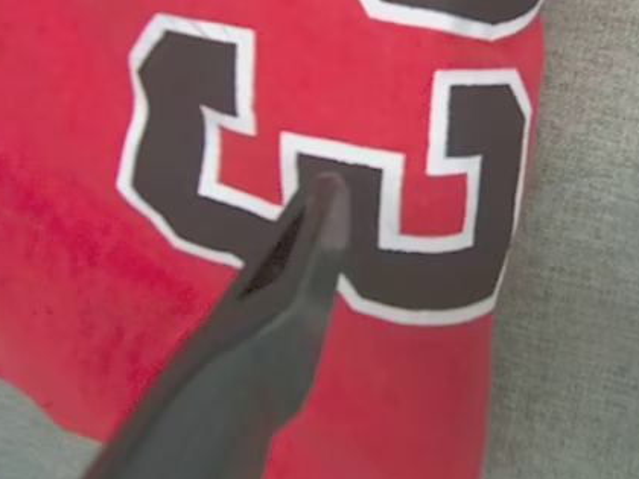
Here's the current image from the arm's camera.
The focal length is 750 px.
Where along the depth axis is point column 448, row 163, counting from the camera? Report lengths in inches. 4.5 in.
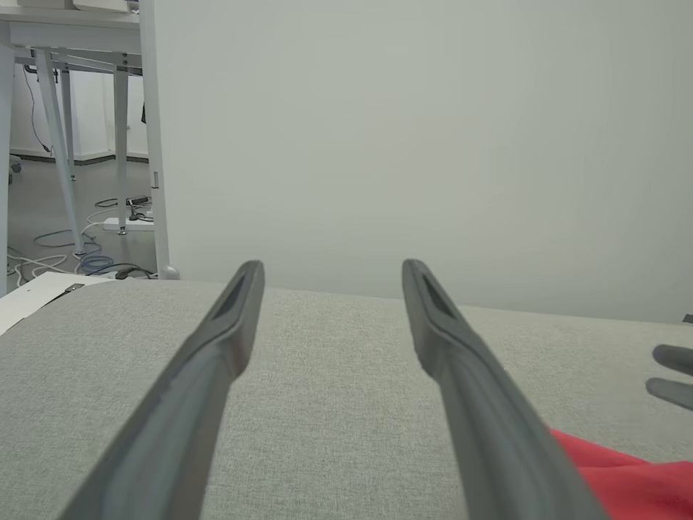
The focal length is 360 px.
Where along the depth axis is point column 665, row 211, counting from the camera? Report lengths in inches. 27.3 in.
